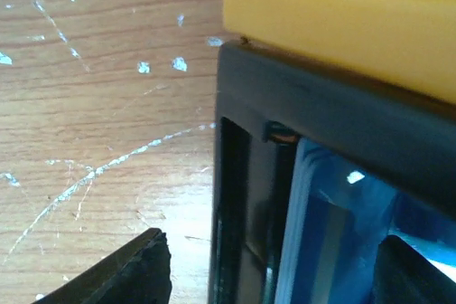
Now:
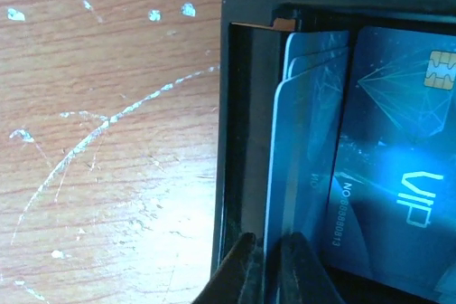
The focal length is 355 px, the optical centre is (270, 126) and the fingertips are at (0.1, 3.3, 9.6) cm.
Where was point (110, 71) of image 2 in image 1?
[97, 122]
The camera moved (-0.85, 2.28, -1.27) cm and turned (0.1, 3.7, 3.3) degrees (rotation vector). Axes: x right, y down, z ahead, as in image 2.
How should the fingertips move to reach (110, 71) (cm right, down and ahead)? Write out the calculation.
In image 1: (97, 122)
Lens distortion: small
Corrected for the turn = (97, 122) rotated by (-0.1, -3.7, -3.3) degrees = (68, 133)
Parallax in y = 133 - 71 = 62 px
Pixels from centre = 133 - 126 = 7 px
Depth = (focal length · move down - pixels from centre · move ahead) / parallax = (355 · 2.28 - 7 · (-1.27)) / 62 = (809.4 - (-8.89)) / 62 = 818.29 / 62 = 13.2 cm
Right of the camera = (x - centre x) · depth / focal length = (110 - 270) · 13.2 / 355 = -5.9 cm
Down from the camera = (y - centre y) · depth / focal length = (71 - 126) · 13.2 / 355 = -2.0 cm
Offset = (right, down, depth) - fingertips = (-5.9, -2.0, 13.2) - (0.1, 3.3, 9.6) = (-6.0, -5.3, 3.6) cm
Between the fingers? no
